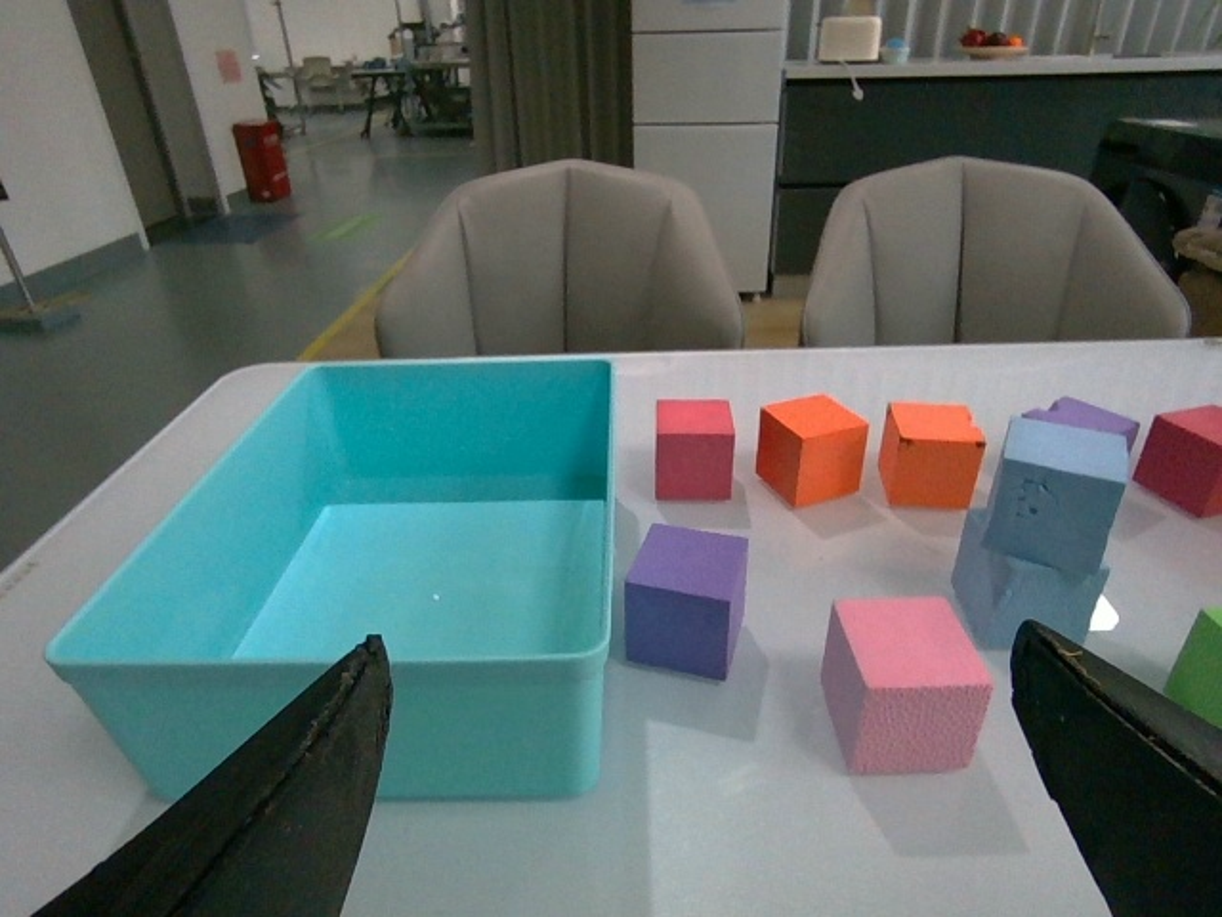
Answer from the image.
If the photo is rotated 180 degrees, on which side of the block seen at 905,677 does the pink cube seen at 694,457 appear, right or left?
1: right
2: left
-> 1
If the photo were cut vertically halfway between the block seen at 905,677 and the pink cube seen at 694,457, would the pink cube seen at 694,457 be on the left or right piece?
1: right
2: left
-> 2
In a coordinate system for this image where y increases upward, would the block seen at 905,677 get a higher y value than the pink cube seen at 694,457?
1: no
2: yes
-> 1
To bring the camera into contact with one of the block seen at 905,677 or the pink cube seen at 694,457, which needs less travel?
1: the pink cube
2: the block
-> 2
